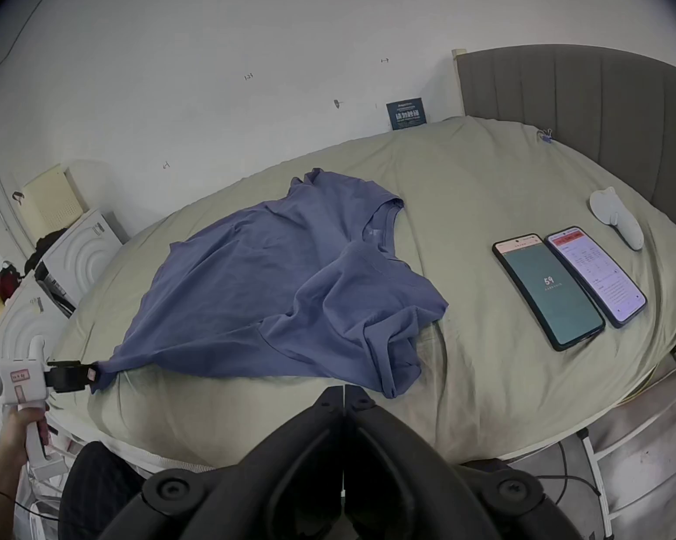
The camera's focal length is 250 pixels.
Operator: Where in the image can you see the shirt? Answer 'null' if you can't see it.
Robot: 285,284
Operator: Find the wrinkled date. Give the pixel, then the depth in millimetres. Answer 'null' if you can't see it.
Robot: null
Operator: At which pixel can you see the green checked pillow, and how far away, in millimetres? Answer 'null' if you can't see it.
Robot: null
